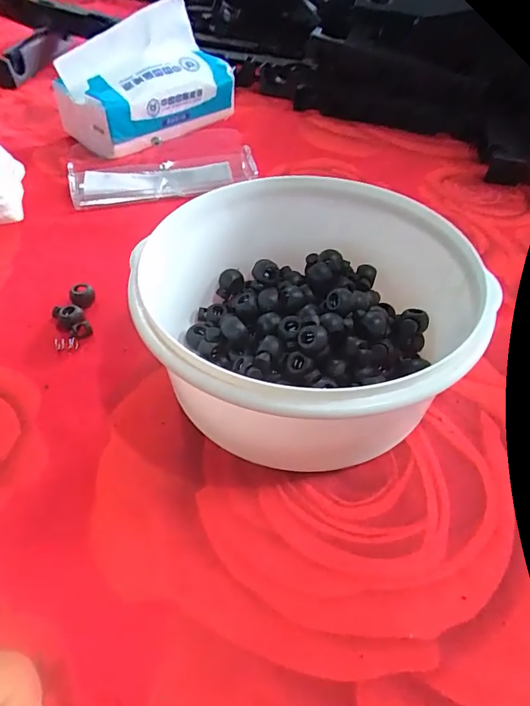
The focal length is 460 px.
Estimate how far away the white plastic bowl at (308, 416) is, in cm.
24.1
